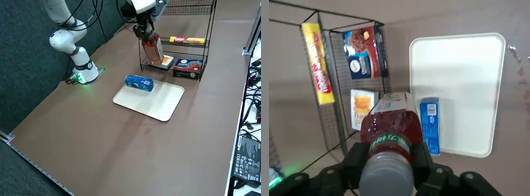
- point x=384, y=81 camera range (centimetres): 57.5
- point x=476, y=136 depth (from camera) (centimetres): 51.0
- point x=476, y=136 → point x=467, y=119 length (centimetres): 6.5
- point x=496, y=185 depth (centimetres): 52.8
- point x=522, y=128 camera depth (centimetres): 46.0
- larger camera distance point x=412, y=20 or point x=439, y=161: point x=439, y=161
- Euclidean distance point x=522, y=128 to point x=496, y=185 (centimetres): 21.8
